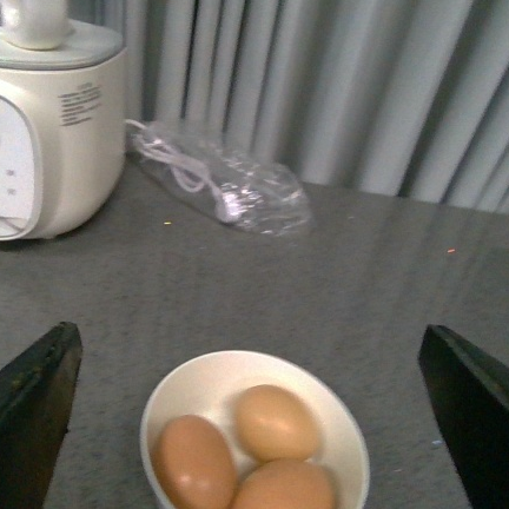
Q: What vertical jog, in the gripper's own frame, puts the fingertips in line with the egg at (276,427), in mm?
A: The gripper should go 157 millimetres down.
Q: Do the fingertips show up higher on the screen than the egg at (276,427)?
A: Yes.
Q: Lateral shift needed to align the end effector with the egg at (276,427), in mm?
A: Probably 32 millimetres right.
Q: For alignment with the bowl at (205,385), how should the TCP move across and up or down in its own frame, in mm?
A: You'd move 8 millimetres left and 158 millimetres down.
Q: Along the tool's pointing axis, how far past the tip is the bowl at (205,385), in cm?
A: Roughly 12.8 centimetres ahead of the tips.
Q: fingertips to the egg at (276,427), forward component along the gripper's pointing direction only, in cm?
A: About 9.7 centimetres, forward only.
